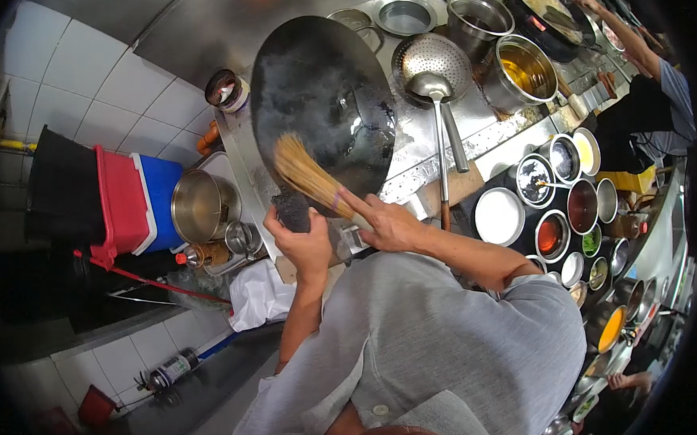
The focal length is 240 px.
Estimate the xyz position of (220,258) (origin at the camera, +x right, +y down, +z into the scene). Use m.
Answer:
(-0.461, 0.154, 0.789)

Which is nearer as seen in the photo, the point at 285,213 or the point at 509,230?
the point at 285,213

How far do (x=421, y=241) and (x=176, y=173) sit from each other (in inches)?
46.18

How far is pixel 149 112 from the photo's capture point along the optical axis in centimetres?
81.1

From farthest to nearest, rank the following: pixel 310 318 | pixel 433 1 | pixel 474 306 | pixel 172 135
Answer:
1. pixel 172 135
2. pixel 433 1
3. pixel 310 318
4. pixel 474 306

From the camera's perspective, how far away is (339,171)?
62.2 centimetres

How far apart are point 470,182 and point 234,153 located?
81.0 cm

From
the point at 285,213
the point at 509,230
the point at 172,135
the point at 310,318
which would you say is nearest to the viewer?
the point at 285,213

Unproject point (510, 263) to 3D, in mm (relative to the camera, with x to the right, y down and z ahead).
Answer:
(293, 88, 362)

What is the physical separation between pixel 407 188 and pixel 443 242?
1.205 ft

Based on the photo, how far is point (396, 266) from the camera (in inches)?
16.05

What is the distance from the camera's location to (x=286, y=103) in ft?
1.473

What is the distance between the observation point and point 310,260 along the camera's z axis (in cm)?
38.6

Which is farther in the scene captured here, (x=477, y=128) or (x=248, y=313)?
(x=248, y=313)

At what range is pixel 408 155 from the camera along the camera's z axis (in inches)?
28.75

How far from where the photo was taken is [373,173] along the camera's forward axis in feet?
2.095

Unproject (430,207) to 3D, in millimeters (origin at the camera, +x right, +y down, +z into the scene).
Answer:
(242, -27, 688)

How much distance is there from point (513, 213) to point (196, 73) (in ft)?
3.950

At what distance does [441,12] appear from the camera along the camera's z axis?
65.9cm

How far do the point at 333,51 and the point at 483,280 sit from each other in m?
0.577

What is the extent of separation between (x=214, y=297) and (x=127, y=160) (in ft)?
3.307

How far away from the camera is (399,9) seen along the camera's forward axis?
67.1 cm
